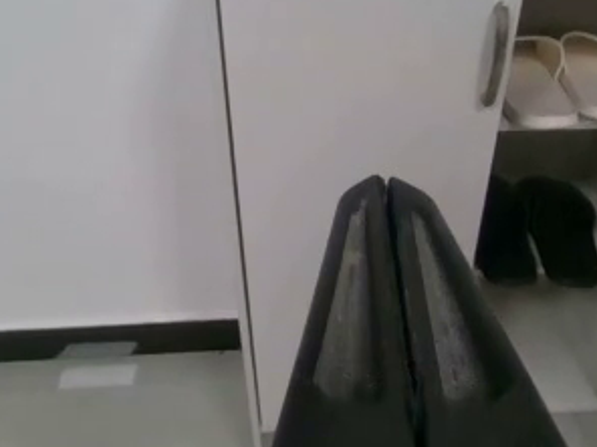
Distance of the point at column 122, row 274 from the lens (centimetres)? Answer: 93.8 cm.
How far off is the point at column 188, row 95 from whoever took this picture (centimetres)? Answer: 77.1 cm.
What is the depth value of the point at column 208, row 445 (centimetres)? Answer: 90.2 cm.
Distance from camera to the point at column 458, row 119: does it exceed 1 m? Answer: No.
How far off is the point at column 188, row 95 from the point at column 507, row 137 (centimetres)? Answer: 40.1 cm.
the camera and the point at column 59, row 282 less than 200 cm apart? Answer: Yes.
